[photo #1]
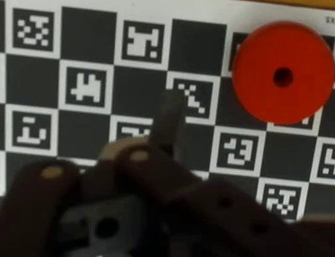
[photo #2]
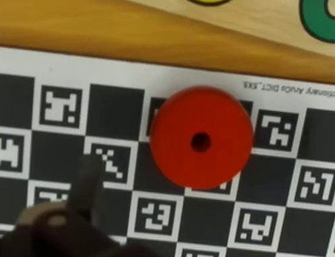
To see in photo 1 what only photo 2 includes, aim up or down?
up

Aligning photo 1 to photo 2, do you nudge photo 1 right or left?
left

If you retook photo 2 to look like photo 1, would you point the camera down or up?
down

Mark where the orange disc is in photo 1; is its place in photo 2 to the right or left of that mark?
left

